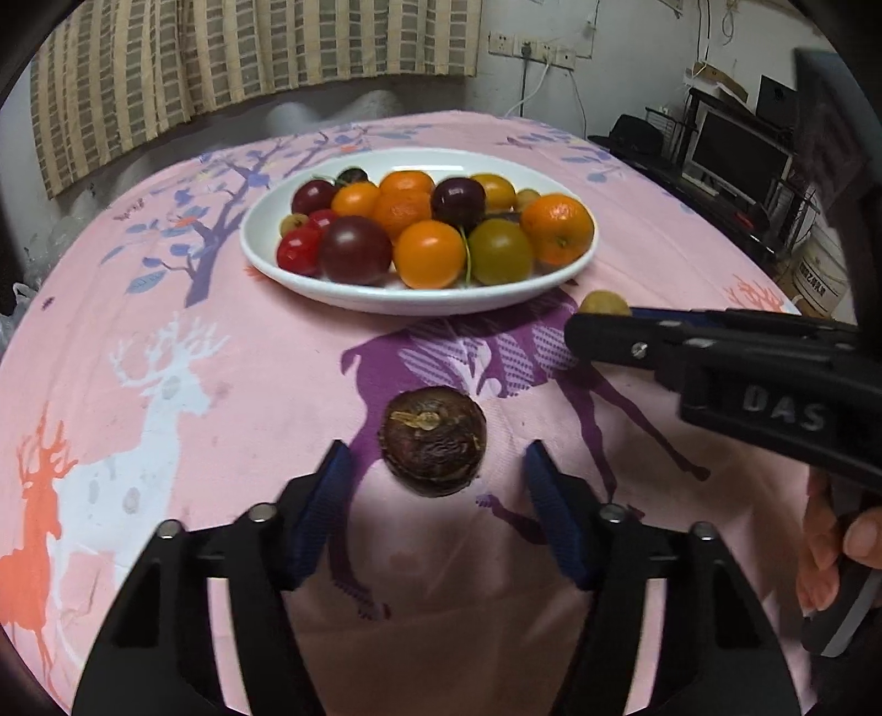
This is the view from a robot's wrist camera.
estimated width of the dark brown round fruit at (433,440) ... 0.038 meters.
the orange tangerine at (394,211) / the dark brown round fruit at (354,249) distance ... 0.049 meters.
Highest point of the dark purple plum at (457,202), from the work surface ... 0.060 meters.
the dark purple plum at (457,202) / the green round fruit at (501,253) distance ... 0.035 meters.
